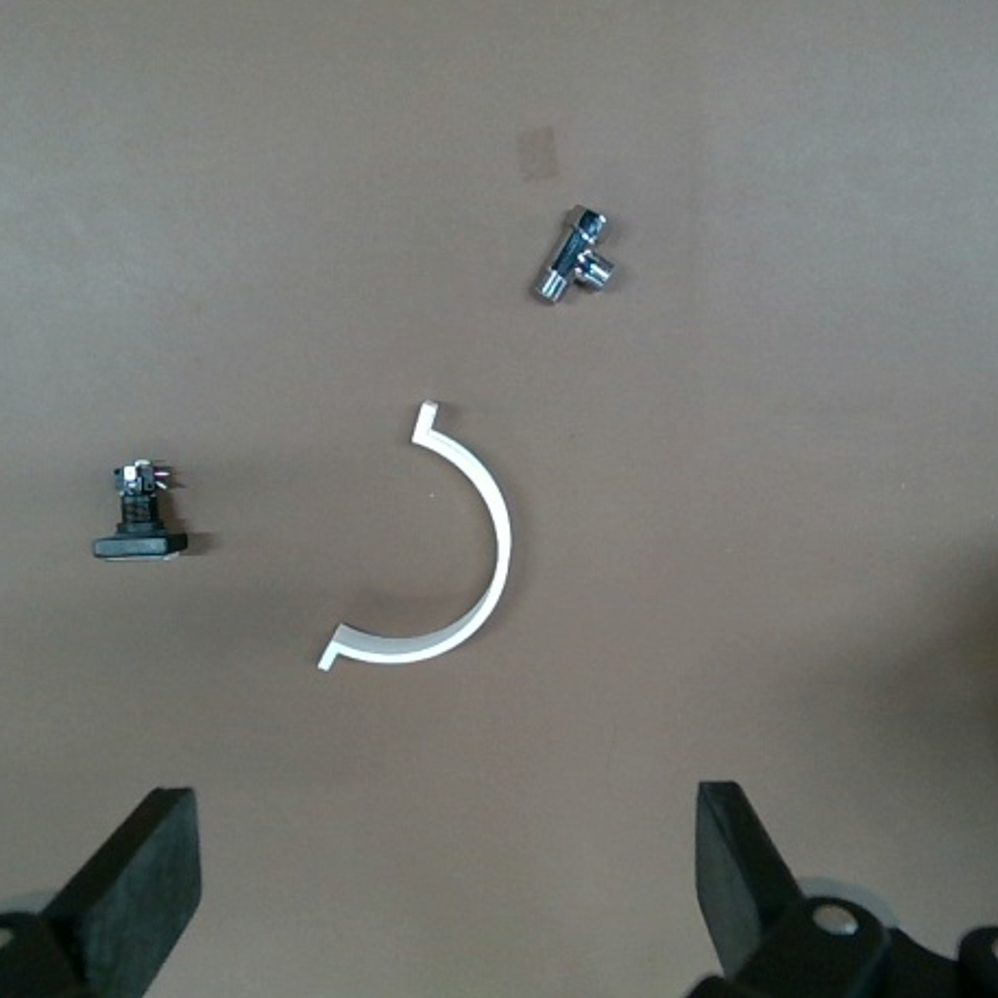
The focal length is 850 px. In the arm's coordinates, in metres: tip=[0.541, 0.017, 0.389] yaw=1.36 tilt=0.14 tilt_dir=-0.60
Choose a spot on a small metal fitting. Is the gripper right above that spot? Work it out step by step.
Small metal fitting: at (574, 258)
Where the gripper would land: (521, 449)
Gap right in the image: about 0.035 m
Gap up in the image: about 0.120 m
Image right, in the arm's axes = (cos(yaw), sin(yaw)) = (cos(1.36), sin(1.36)) = (0.209, 0.978)
Image up, in the arm's axes = (-sin(yaw), cos(yaw)) = (-0.978, 0.209)
Move = gap right * image right + gap up * image up = 0.035 * (0.209, 0.978) + 0.120 * (-0.978, 0.209) = (-0.110, 0.059) m
Target = tip + move = (0.541, 0.017) + (-0.110, 0.059) = (0.431, 0.076) m
Distance to move = sqrt((-0.110)^2 + 0.059^2) = 0.125 m
Lined up (within 0.02 m)? 0.125 >= 0.02, so no
